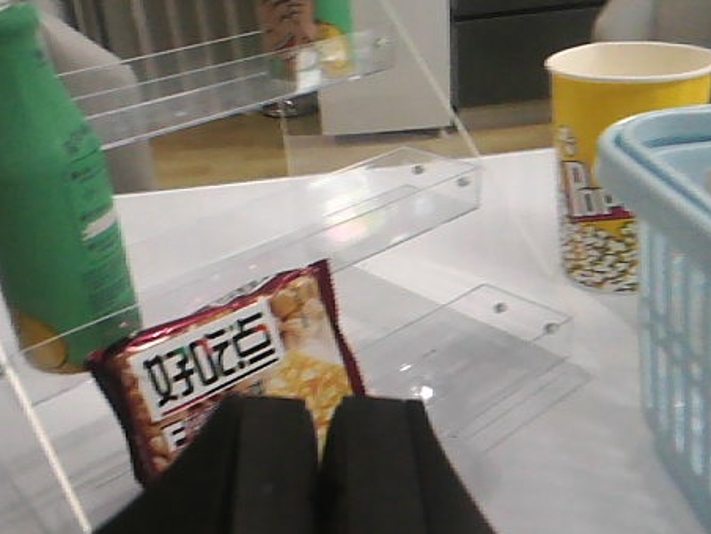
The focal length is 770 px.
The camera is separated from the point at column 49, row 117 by 13.8 inches.
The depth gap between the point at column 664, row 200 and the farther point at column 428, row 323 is 11.0 inches.
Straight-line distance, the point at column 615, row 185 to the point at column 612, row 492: 6.9 inches.
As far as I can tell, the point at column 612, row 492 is 17.1 inches from the camera.
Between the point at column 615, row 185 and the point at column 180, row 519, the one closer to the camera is the point at column 180, row 519.
